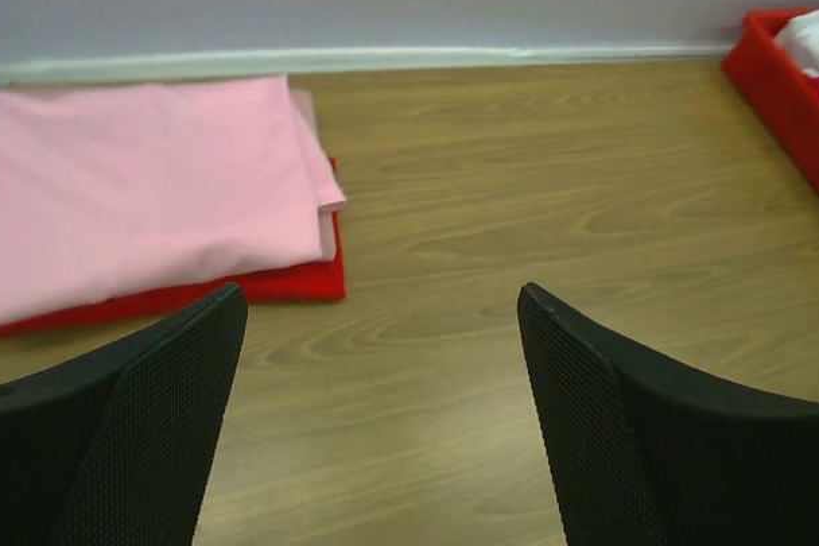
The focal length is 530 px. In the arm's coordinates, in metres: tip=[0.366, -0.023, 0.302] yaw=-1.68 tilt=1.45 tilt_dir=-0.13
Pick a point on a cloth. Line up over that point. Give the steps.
Cloth: at (111, 192)
Where the gripper would land: (323, 463)
Gap right in the picture ~ -0.185 m
Gap up in the picture ~ 0.186 m
Picture right, in the arm's axes = (cos(yaw), sin(yaw)) = (cos(-1.68), sin(-1.68)) = (-0.109, -0.994)
Picture up, in the arm's axes = (-sin(yaw), cos(yaw)) = (0.994, -0.109)
Move = gap right * picture right + gap up * picture up = -0.185 * (-0.109, -0.994) + 0.186 * (0.994, -0.109) = (0.205, 0.164) m
Target = tip + move = (0.366, -0.023) + (0.205, 0.164) = (0.571, 0.141) m
Distance to move = sqrt(0.205**2 + 0.164**2) = 0.263 m
Already lined up (within 0.02 m)? 0.263 >= 0.02, so no
